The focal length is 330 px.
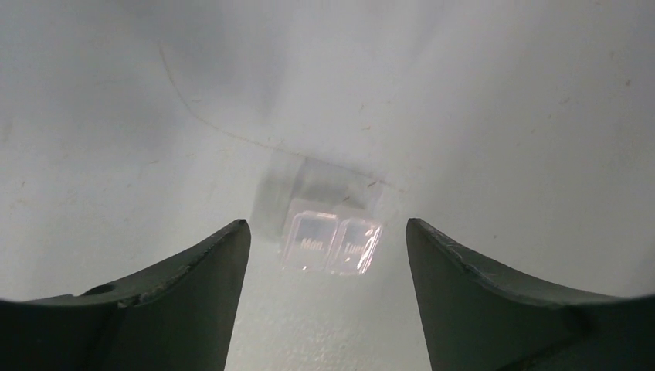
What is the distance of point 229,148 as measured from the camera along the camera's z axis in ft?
0.590

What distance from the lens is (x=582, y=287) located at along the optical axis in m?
0.343

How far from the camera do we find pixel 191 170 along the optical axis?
0.585 feet

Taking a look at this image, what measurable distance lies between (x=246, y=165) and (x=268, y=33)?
7.0cm

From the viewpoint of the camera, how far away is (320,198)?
0.209 meters

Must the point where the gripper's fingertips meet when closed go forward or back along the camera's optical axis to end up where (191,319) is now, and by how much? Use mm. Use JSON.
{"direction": "back", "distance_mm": 60}

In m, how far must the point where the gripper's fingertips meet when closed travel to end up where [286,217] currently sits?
0.063

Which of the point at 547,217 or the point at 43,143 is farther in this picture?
the point at 547,217

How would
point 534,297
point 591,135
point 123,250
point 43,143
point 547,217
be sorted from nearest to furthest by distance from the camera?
point 534,297, point 43,143, point 123,250, point 591,135, point 547,217

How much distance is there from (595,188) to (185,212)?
0.326 meters

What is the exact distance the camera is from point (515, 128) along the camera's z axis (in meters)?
0.232

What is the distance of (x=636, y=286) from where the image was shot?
0.375m

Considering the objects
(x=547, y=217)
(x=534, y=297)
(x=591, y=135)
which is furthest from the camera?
(x=547, y=217)

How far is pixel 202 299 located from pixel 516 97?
22.5cm

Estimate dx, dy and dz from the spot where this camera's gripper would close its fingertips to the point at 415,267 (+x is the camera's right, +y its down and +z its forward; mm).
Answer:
(36, 14, -14)

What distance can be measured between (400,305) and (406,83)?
0.175 meters

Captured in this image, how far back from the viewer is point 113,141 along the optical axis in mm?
162

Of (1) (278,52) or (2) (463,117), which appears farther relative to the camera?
(2) (463,117)

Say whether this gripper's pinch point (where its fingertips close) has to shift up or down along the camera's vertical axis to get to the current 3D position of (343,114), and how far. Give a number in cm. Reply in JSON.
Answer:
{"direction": "up", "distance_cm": 6.0}

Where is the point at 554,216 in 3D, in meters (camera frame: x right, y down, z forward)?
(0.193, 0.027, 0.284)

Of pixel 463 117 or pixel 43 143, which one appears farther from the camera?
pixel 463 117

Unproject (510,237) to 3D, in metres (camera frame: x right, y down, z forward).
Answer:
(0.152, 0.043, 0.277)

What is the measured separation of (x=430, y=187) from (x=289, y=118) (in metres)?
0.111

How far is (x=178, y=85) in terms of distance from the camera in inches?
6.32

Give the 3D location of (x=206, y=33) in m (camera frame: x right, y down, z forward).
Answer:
(-0.058, -0.072, 0.155)

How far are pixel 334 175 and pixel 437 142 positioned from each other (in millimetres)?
73

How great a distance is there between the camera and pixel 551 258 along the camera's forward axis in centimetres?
30.6
